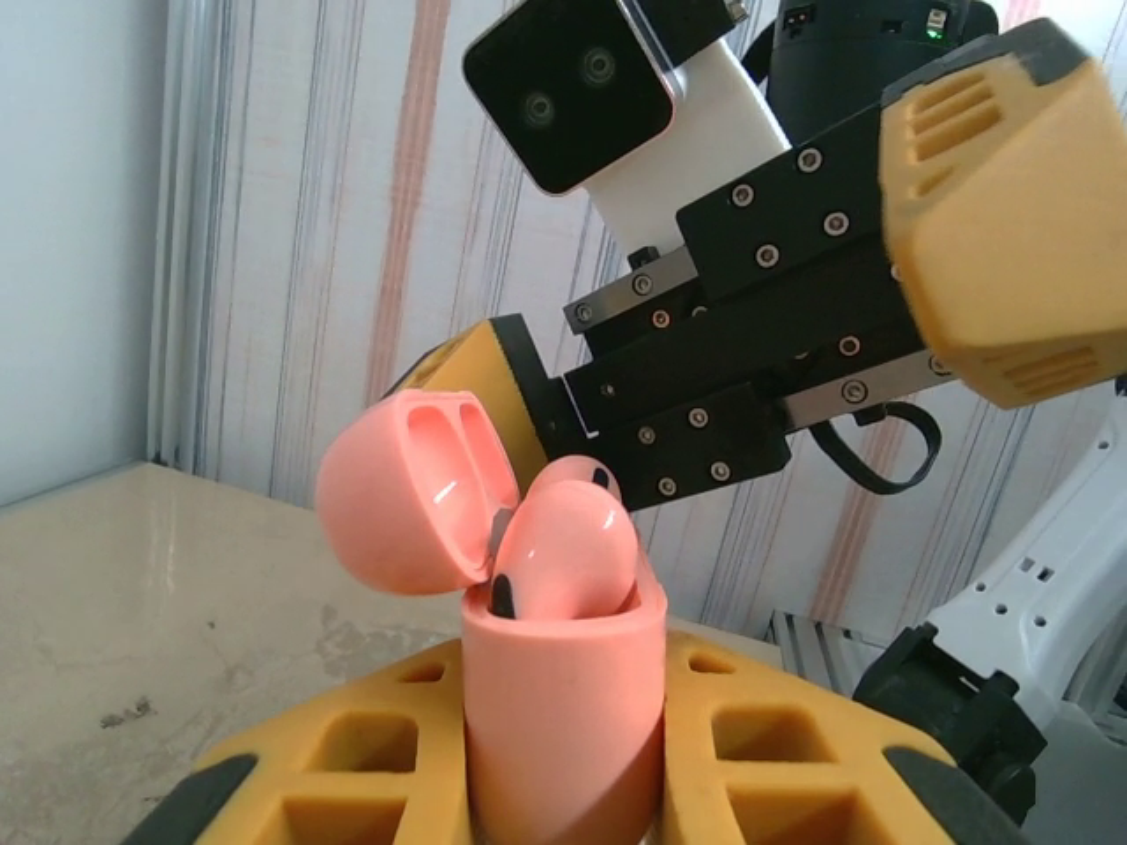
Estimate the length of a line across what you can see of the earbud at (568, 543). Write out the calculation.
Physical span ≈ 1.4 cm
Edge pixels: (500, 543), (638, 543)
Span in the image = 638 - 500 = 138 px
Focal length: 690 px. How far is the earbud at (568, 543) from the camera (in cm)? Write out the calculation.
Distance from the camera = focal length × physical span / span in the image = 690 × 1.4 / 138 = 7.0 cm
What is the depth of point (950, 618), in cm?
38.3
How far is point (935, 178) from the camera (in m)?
0.08
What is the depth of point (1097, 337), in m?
0.08
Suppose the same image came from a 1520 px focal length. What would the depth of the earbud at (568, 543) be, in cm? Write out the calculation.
Distance from the camera = focal length × physical span / span in the image = 1520 × 1.4 / 138 = 15.4 cm
